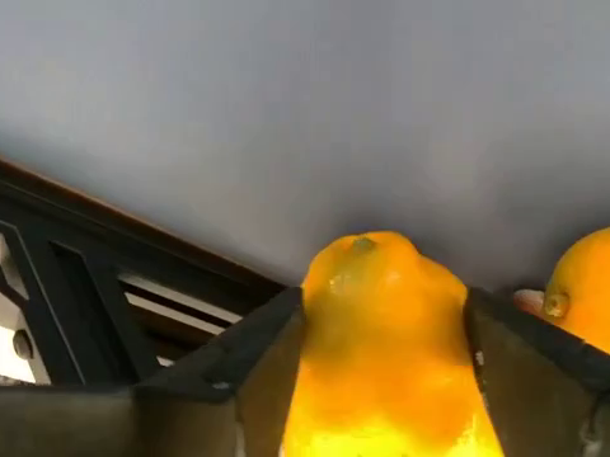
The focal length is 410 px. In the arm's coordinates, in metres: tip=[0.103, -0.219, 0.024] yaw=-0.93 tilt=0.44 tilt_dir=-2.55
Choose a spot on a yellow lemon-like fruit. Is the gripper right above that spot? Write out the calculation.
Yellow lemon-like fruit: pixel (371, 343)
Going straight down, the gripper lands at: (372, 304)
Offset right in the picture ~ -0.001 m
Offset up in the picture ~ 0.008 m (measured in the arm's xy plane; from this camera angle, the point appears below the landing spot)
Picture right, in the arm's axes = (cos(yaw), sin(yaw)) = (cos(-0.93), sin(-0.93)) = (0.598, -0.802)
Picture up, in the arm's axes = (-sin(yaw), cos(yaw)) = (0.802, 0.598)
Move = offset right * picture right + offset up * picture up = -0.001 * (0.598, -0.802) + 0.008 * (0.802, 0.598) = (0.006, 0.006) m
New position = tip + move = (0.103, -0.219) + (0.006, 0.006) = (0.109, -0.213) m
Length of the move = sqrt(0.006**2 + 0.006**2) = 0.008 m
Lined up (within 0.02 m)? 0.008 < 0.02, so yes
